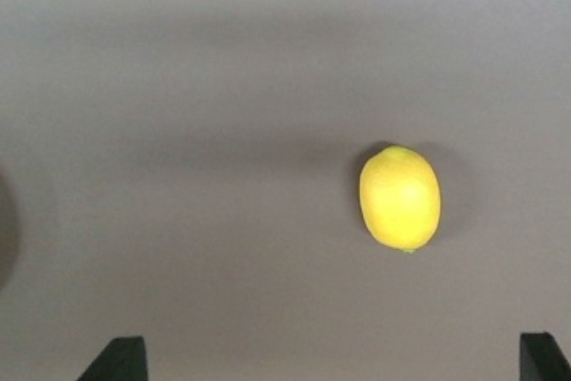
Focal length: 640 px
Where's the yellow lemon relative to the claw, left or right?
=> right
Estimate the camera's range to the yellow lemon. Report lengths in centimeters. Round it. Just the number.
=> 47
